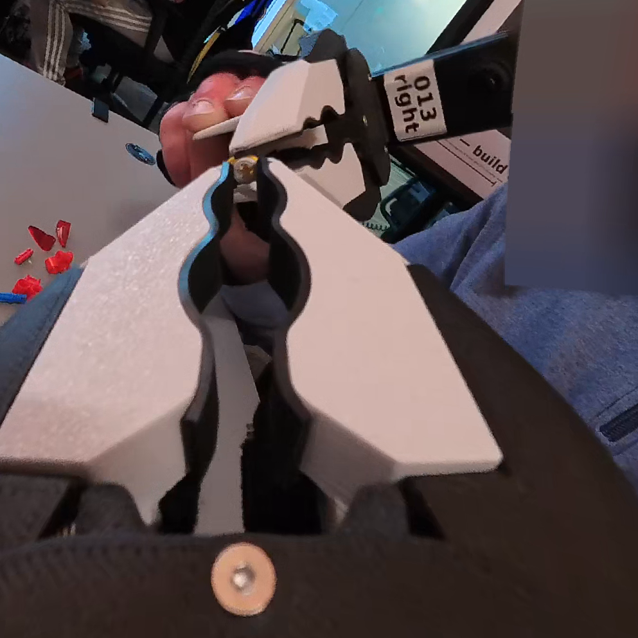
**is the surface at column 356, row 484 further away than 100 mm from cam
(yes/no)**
No

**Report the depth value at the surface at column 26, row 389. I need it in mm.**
Looks like 70 mm.

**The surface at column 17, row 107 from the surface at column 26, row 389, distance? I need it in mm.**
About 447 mm, straight-line.

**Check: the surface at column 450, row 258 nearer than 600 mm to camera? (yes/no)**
Yes

